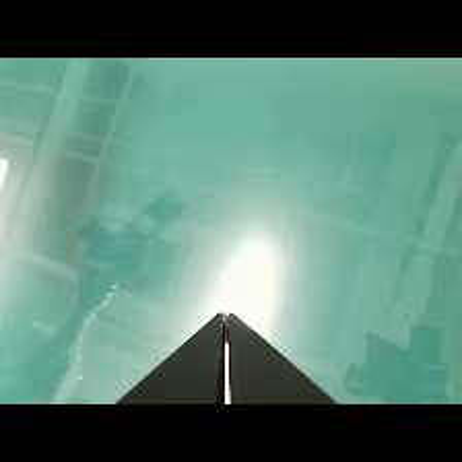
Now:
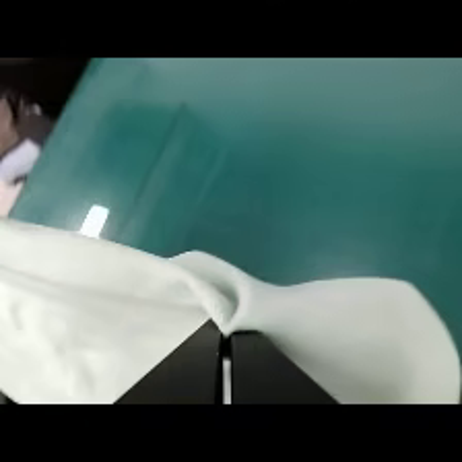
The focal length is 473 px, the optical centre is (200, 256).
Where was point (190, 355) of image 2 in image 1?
on the gripper
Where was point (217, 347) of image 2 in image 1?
on the gripper
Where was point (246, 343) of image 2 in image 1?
on the gripper
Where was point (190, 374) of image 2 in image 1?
on the gripper
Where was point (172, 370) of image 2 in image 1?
on the gripper
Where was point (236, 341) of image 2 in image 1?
on the gripper
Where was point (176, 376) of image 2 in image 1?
on the gripper
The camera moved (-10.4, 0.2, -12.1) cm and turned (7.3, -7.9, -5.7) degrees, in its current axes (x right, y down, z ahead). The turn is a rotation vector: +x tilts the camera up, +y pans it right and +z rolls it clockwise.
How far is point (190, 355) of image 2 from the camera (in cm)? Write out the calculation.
Same point in image 1: it moves with the camera, so can't triangulate
Estimated depth ≈ 12.8 cm
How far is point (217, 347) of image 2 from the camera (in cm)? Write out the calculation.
Same point in image 1: it moves with the camera, so can't triangulate
Estimated depth ≈ 13.6 cm
